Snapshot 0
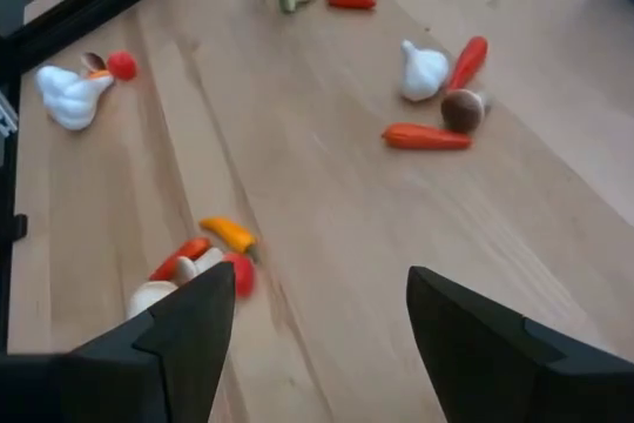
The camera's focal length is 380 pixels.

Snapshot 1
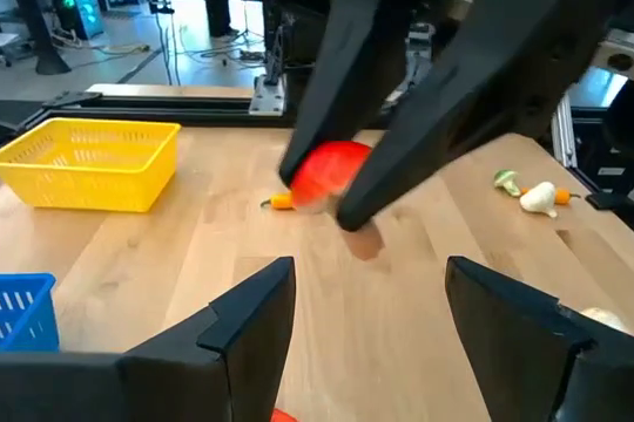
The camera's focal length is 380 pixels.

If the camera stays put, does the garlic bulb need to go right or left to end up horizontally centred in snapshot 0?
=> Left.
